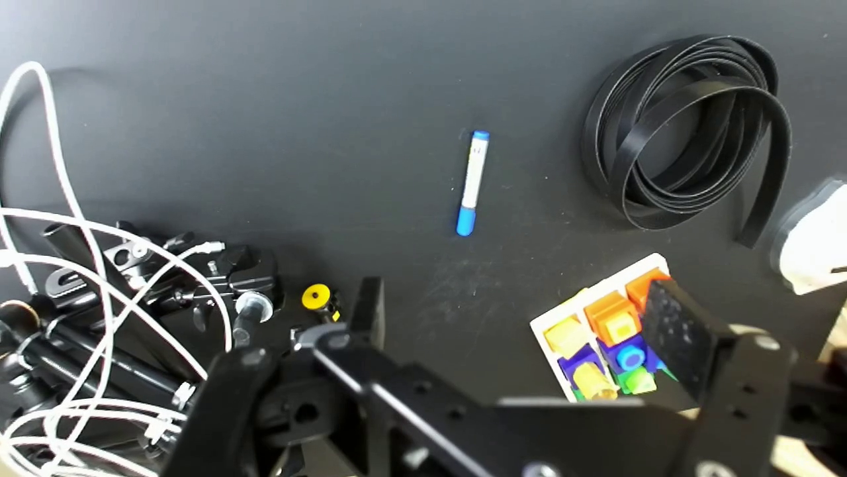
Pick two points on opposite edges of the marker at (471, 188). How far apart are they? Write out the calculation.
True size ≈ 13.1 cm
Edges: (463, 236), (481, 131)
Size in pixels = √((481 - 463)² + (236 - 131)²) = 107 px
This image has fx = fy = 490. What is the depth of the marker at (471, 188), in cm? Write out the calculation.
Distance = focal length · true size / size in pixels = 490 · 13.1 / 107 = 60.0 cm
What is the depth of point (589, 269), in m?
0.690
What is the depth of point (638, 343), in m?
0.704
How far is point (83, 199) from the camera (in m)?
0.498
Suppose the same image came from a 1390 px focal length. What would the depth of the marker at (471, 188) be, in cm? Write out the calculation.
Distance = focal length · true size / size in pixels = 1390 · 13.1 / 107 = 170.2 cm
